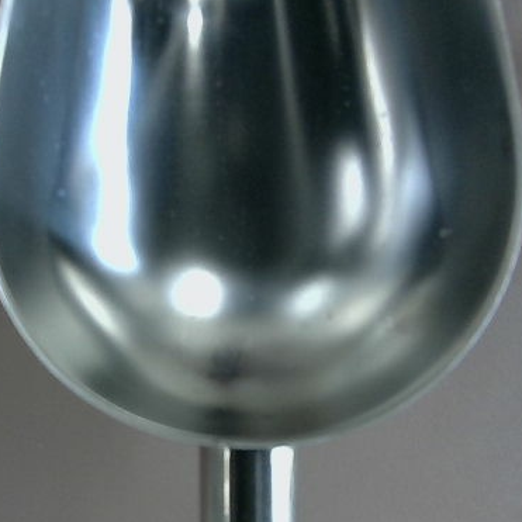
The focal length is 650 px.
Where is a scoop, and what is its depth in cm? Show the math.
Position in the image: (253, 192)
Endpoints: (16, 325), (484, 325)
Size in the image = 484 − 16 = 468 px
Real size ≈ 9.1 cm
Distance = focal length × real size ÷ size in the image = 650 × 9.1 ÷ 468 = 12.6 cm
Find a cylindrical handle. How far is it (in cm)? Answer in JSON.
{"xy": [246, 483], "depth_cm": 11.2}
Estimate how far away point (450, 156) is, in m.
0.132
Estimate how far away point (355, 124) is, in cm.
12.8
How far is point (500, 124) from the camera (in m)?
0.135
